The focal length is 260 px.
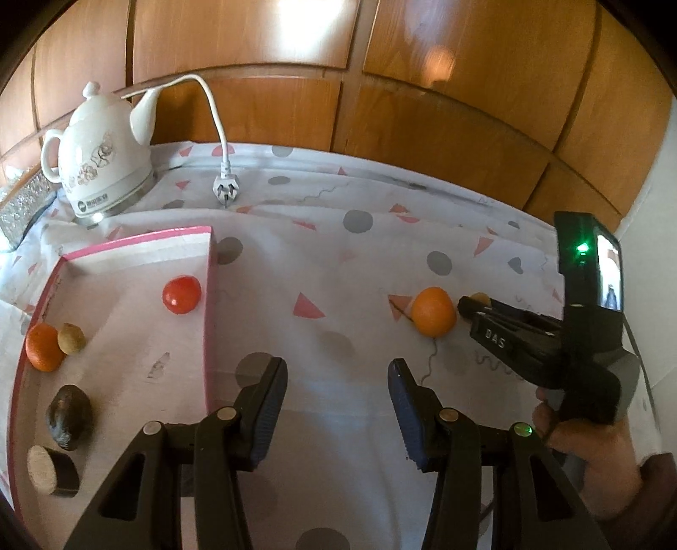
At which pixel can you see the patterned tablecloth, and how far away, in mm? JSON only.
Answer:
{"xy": [339, 254], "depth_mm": 240}

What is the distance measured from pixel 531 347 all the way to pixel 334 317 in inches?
5.45

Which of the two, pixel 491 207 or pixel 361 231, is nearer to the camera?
pixel 361 231

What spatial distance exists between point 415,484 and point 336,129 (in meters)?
0.421

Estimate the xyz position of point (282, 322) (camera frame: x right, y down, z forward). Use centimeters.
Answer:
(-3.8, 2.0, 18.4)

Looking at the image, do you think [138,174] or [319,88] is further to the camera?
[319,88]

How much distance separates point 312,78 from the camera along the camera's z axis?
268 mm

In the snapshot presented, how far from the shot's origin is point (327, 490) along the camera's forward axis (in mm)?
117

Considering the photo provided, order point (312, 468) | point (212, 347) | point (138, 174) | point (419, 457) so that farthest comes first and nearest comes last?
point (138, 174), point (212, 347), point (312, 468), point (419, 457)

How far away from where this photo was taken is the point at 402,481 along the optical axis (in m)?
0.126

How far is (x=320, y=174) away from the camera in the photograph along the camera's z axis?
1.101 feet

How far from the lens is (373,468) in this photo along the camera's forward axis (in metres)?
0.130

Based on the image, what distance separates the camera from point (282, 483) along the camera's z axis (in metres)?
0.115

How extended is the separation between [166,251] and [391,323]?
204 millimetres

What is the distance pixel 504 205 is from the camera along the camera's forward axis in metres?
0.377

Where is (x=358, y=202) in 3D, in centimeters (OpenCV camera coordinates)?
(2.7, -11.3, 30.4)

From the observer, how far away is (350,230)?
0.861ft

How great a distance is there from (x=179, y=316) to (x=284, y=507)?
147 millimetres
